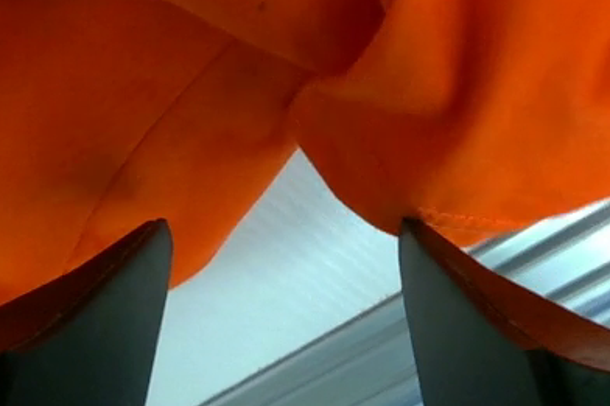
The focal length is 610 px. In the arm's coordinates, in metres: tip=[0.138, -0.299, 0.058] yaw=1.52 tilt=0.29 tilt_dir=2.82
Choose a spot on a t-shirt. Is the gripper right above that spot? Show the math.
T-shirt: pixel (255, 11)
Spot straight below the gripper: (275, 165)
Error right in the picture ≈ -0.005 m
Error up in the picture ≈ 0.051 m
Picture right, in the arm's axes = (cos(yaw), sin(yaw)) = (cos(1.52), sin(1.52)) = (0.051, 0.999)
Picture up, in the arm's axes = (-sin(yaw), cos(yaw)) = (-0.999, 0.051)
Move = error right × picture right + error up × picture up = -0.005 × (0.051, 0.999) + 0.051 × (-0.999, 0.051) = (-0.051, -0.002) m
New position = tip + move = (0.138, -0.299) + (-0.051, -0.002) = (0.087, -0.301) m
Distance to move = √((-0.051)² + (-0.002)²) = 0.051 m
Lined up (within 0.02 m)? 0.051 ≥ 0.02, so no
